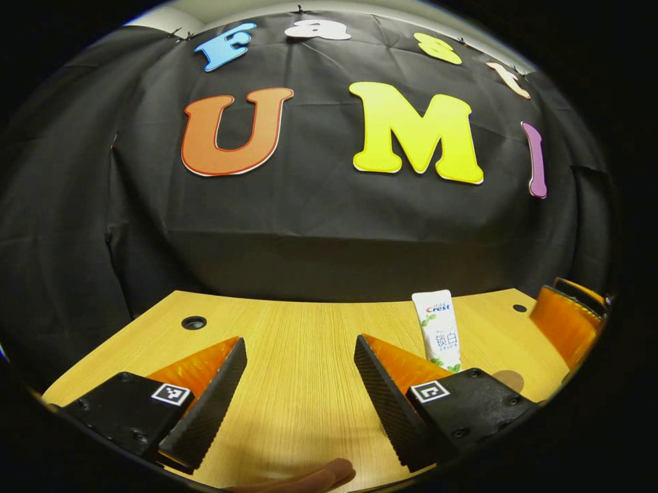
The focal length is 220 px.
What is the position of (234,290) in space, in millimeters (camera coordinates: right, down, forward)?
(-220, 118, 468)

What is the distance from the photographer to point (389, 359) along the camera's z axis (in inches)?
4.31

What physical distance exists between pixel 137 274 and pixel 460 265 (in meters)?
0.864

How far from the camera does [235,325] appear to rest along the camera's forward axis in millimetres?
343

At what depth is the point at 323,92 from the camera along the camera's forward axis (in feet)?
1.348

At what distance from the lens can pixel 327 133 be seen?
1.398 ft

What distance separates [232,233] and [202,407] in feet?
1.385

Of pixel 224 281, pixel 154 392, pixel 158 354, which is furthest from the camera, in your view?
pixel 224 281

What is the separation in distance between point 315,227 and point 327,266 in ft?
0.320

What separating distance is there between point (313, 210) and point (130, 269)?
53.4 cm

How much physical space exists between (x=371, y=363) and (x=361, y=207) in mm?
379

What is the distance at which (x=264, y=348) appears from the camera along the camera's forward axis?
29.1cm

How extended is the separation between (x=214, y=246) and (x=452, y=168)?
59.0cm

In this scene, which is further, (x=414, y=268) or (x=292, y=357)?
(x=414, y=268)

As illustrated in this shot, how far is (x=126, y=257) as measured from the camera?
0.405 meters

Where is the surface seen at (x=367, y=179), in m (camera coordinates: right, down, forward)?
(0.085, -0.162, 0.442)

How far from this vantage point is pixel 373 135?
0.427 metres

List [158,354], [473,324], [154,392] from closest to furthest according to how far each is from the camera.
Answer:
[154,392] → [158,354] → [473,324]

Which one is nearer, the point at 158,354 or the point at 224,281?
the point at 158,354

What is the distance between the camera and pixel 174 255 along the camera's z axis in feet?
1.441

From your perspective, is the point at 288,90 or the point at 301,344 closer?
the point at 301,344

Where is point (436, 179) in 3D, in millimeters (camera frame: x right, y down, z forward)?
(253, -175, 442)

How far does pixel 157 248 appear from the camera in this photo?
433mm
